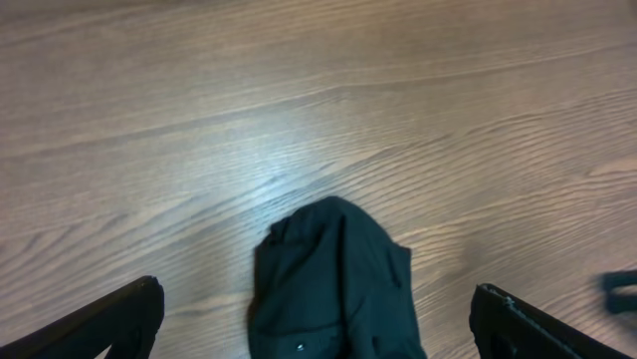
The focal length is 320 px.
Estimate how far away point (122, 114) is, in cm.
38.3
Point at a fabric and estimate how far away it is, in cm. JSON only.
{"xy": [332, 310], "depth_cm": 33.2}
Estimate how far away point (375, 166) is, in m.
0.453
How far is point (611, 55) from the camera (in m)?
0.610
